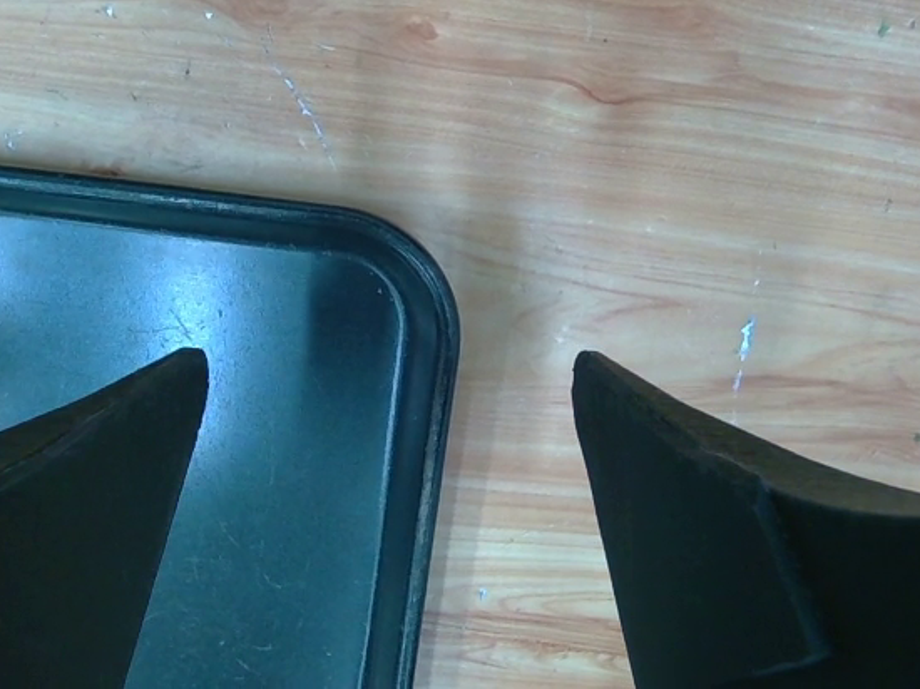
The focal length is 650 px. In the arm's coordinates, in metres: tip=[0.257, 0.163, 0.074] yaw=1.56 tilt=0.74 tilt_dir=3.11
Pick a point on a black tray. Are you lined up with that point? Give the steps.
Black tray: at (136, 321)
Where the gripper would land if lowered vertically: (390, 321)
Gap right in the picture ≈ -0.081 m
Gap up in the picture ≈ 0.000 m
Picture right, in the arm's axes = (cos(yaw), sin(yaw)) = (cos(1.56), sin(1.56)) = (0.011, 1.000)
Picture up, in the arm's axes = (-sin(yaw), cos(yaw)) = (-1.000, 0.011)
Move = gap right × picture right + gap up × picture up = -0.081 × (0.011, 1.000) + 0.000 × (-1.000, 0.011) = (-0.001, -0.081) m
Goal = tip + move = (0.257, 0.163) + (-0.001, -0.081) = (0.256, 0.082) m
Distance to move = √((-0.001)² + (-0.081)²) = 0.081 m
Lined up (within 0.02 m)? 0.081 ≥ 0.02, so no
